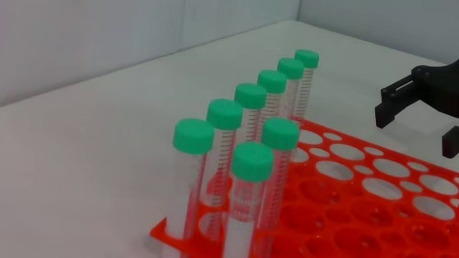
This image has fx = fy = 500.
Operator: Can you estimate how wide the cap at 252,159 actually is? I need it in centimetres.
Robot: 2.0cm
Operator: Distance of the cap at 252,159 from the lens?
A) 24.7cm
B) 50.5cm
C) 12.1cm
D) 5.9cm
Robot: A) 24.7cm
